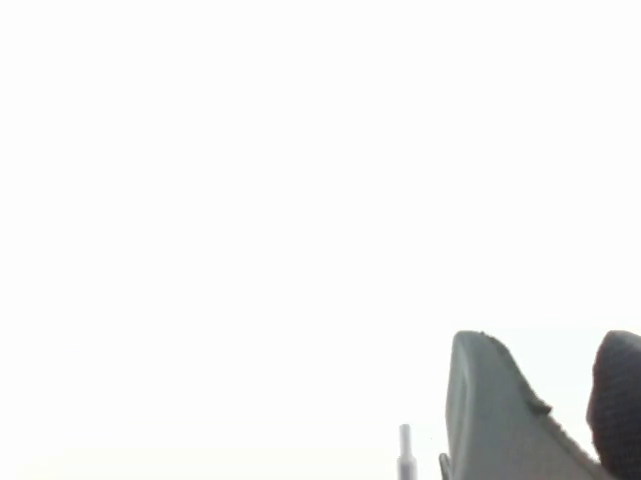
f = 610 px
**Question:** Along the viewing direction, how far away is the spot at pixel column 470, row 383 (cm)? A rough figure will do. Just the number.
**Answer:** 9

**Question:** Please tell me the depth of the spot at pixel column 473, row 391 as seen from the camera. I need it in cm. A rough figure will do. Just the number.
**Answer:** 9

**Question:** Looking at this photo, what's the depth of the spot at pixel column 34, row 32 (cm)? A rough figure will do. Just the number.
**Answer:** 35

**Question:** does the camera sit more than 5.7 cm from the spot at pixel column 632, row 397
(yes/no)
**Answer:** Yes

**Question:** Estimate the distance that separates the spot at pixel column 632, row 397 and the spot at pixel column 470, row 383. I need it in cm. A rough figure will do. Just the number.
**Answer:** 3

